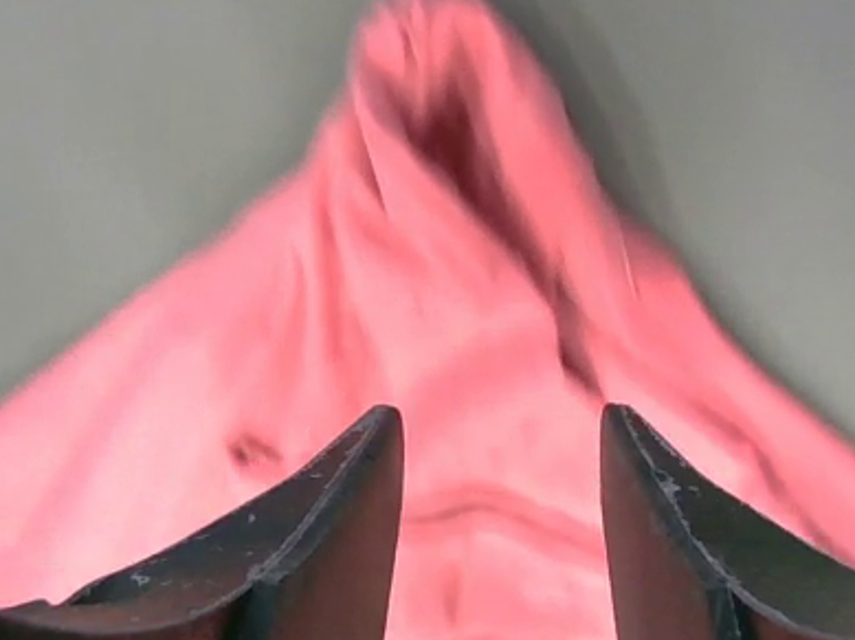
[INFO] pixel of the pink cloth: (478, 269)
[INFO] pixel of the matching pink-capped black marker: No matching pink-capped black marker in view.
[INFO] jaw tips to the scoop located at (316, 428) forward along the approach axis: Not found.
